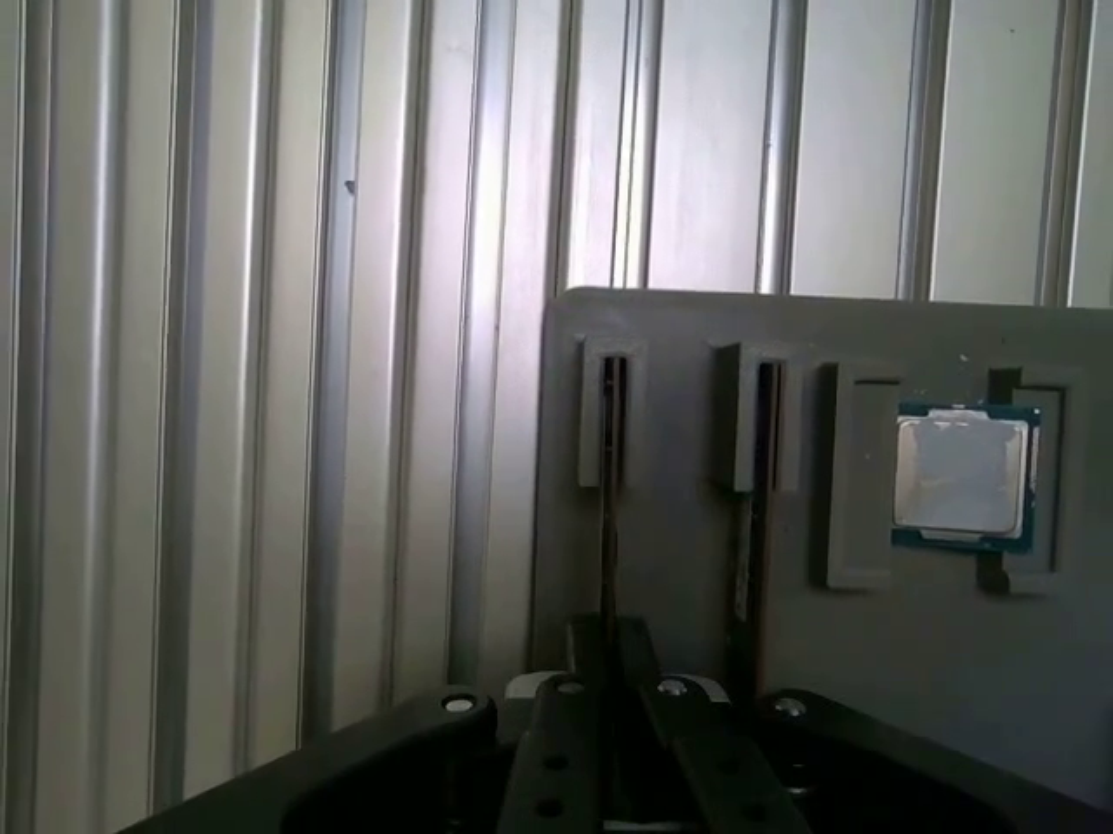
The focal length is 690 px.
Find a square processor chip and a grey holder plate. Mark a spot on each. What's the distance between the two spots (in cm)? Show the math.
Square processor chip: pixel (964, 496), depth ≈ 17.3 cm
Grey holder plate: pixel (979, 652), depth ≈ 18.3 cm
Gap in the image plane ≈ 4.4 cm
Depth gap = 18.3 - 17.3 = 1.0 cm
Distance = √(gap in the image plane² + depth gap²) = √(4.4² + 1.0²) = 4.5 cm
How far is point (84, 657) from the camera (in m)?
0.186
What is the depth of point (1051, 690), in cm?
18.4
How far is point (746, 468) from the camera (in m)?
0.159
